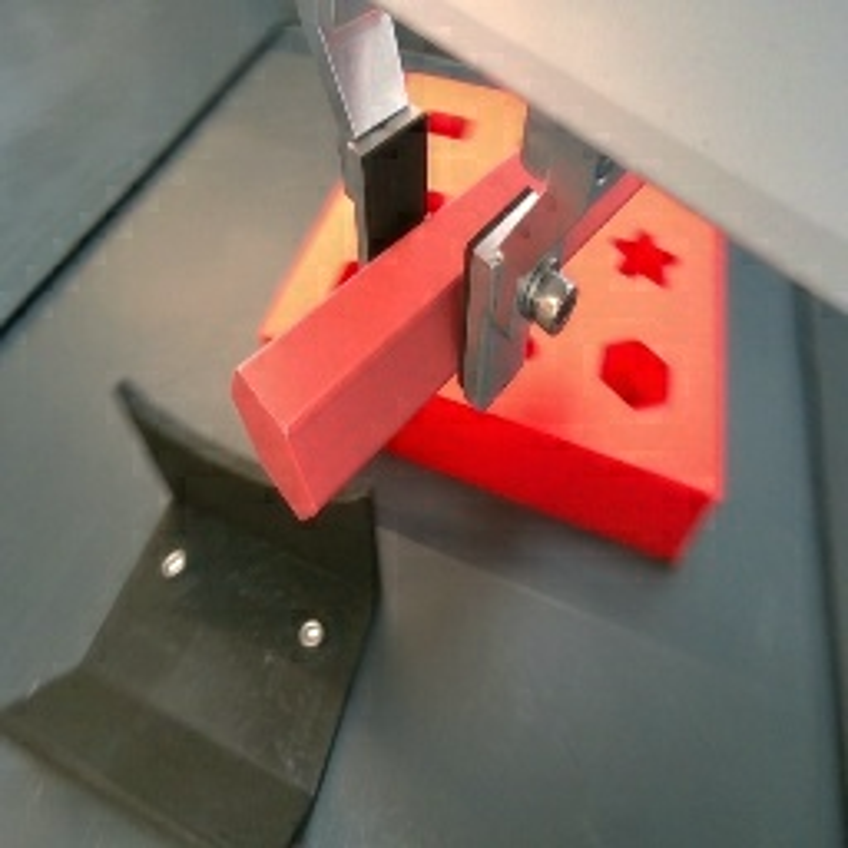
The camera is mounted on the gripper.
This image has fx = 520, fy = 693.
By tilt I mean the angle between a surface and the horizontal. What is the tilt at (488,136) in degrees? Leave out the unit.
1
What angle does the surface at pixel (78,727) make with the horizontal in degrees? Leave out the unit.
51
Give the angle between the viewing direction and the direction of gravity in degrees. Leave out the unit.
37
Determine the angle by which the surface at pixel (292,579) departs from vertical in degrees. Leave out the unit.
89
